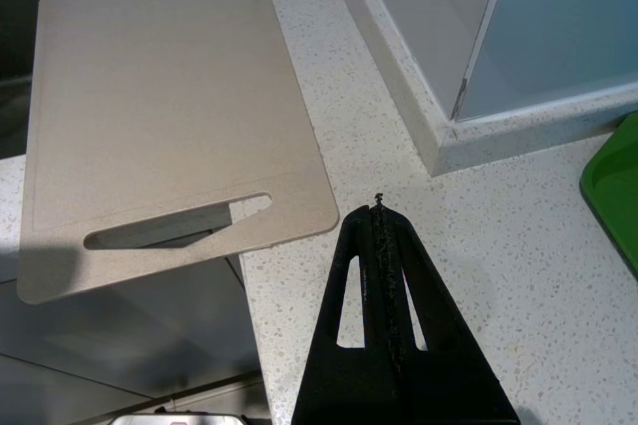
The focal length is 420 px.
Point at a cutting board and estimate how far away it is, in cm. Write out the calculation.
Location: (172, 131)
Endpoints: (27, 154), (298, 87)
Span in pixels = sqrt((298 - 27)^2 + (154 - 87)^2) = 279 px
Real span ≈ 24.9 cm
Distance = focal length * real span / span in pixels = 420 * 24.9 / 279 = 37.5 cm
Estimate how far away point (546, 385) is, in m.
0.272
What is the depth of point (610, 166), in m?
0.343
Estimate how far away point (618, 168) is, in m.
0.346
